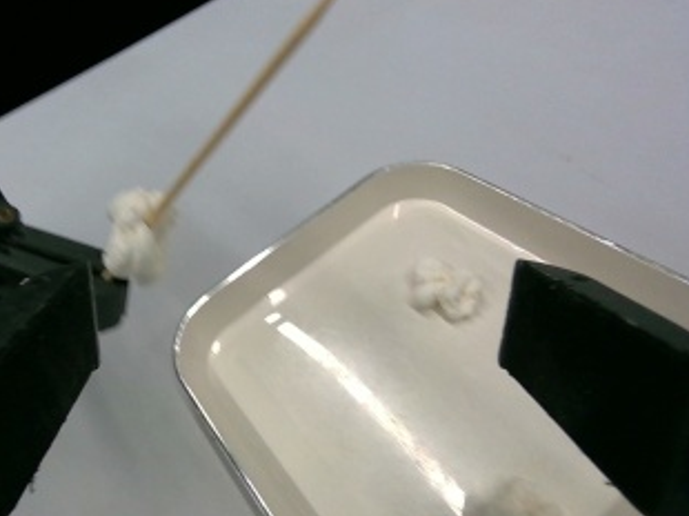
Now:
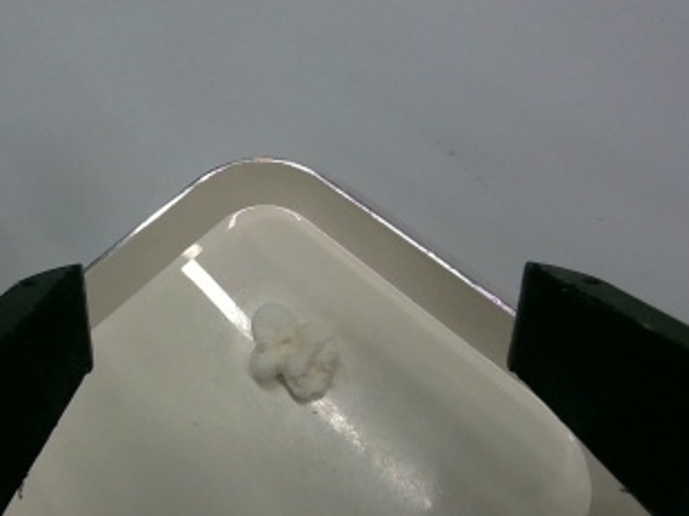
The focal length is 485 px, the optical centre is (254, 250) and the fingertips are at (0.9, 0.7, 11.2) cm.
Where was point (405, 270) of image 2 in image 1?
[531, 231]
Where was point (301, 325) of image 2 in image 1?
[451, 270]
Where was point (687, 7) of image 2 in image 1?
out of view
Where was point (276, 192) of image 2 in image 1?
[424, 187]
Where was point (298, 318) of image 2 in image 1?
[448, 265]
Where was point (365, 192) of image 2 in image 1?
[496, 182]
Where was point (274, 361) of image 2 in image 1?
[432, 291]
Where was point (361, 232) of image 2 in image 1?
[493, 209]
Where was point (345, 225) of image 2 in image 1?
[480, 206]
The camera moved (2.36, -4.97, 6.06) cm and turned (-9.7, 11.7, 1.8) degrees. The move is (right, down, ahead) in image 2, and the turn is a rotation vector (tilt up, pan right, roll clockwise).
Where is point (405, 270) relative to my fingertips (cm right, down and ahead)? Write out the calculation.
In image 1: (531, 231)
Lens distortion: small
Corrected for the turn = (531, 231) rotated by (9.7, -11.7, -1.8) degrees = (414, 146)
Disparity in y = 146 - 270 = -124 px
Pixels from centre = 146 - 250 = -104 px
Depth = (focal length × move down - pixels from centre × move ahead) / disparity = (485 × (-4.97) - (-104) × 6.06) / (-124) = (-2410.45 - (-630.24)) / (-124) = -1780.21 / (-124) = 14.4 cm
Right of the camera = (x - centre x) × depth / focal length = (405 - 254) × 14.4 / 485 = 4.5 cm
Down from the camera = (y - centre y) × depth / focal length = (270 - 250) × 14.4 / 485 = 0.6 cm
From the fingertips = (right, down, depth) - fingertips = (4.5, 0.6, 14.4) - (0.9, 0.7, 11.2) = (3.6, -0.1, 3.2) cm
Between the fingers? no
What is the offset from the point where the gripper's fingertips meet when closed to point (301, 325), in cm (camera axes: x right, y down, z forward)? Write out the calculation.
In image 1: (451, 270)
Lens distortion: small
Corrected for the turn = (451, 270) rotated by (9.7, -11.7, -1.8) degrees = (343, 184)
Disparity in y = 184 - 325 = -141 px
Pixels from centre = 184 - 250 = -66 px
Depth = (focal length × move down - pixels from centre × move ahead) / disparity = (485 × (-4.97) - (-66) × 6.06) / (-141) = (-2410.45 - (-399.96)) / (-141) = -2010.49 / (-141) = 14.3 cm
Right of the camera = (x - centre x) × depth / focal length = (301 - 254) × 14.3 / 485 = 1.4 cm
Down from the camera = (y - centre y) × depth / focal length = (325 - 250) × 14.3 / 485 = 2.2 cm
From the fingertips = (right, down, depth) - fingertips = (1.4, 2.2, 14.3) - (0.9, 0.7, 11.2) = (0.5, 1.5, 3.1) cm
Between the fingers? no
